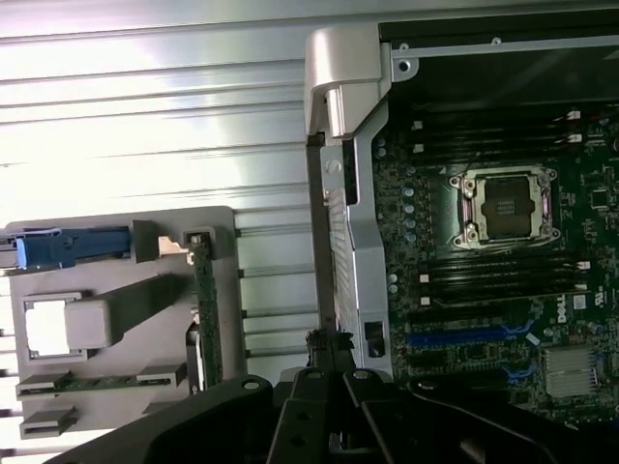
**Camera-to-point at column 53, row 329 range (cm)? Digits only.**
34.7

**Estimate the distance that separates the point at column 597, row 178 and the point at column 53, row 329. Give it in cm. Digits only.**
52.4

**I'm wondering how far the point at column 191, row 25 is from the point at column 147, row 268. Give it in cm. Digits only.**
23.4

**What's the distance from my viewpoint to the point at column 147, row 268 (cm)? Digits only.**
36.2

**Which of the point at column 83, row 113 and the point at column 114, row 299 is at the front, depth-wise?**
point at column 114, row 299

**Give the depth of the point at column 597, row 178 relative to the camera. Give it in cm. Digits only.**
35.3

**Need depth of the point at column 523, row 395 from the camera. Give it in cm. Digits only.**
35.8

